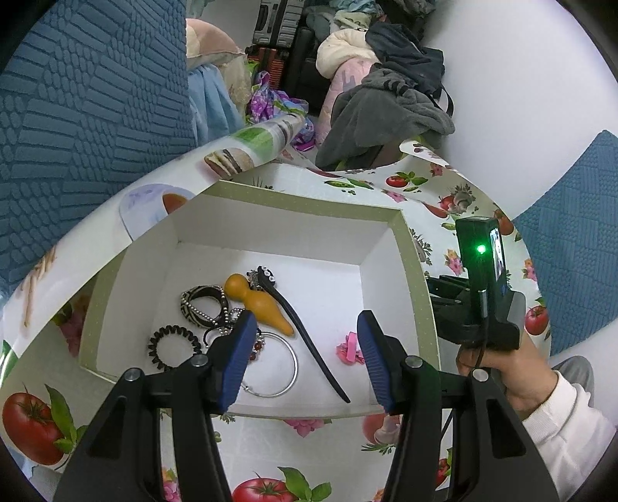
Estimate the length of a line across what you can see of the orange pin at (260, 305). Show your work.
True size ~ 8.5 cm
Edge pixels: (227, 278), (293, 332)
Size in the image = sqrt((293 - 227)**2 + (332 - 278)**2) = 85 px
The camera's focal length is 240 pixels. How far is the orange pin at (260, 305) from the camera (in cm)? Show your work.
Depth = focal length * true size / size in the image = 240 * 8.5 / 85 = 24.0 cm
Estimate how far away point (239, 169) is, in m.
0.223
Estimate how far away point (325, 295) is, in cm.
26.8
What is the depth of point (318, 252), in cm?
27.6
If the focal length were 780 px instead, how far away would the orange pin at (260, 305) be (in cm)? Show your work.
Depth = focal length * true size / size in the image = 780 * 8.5 / 85 = 78.0 cm
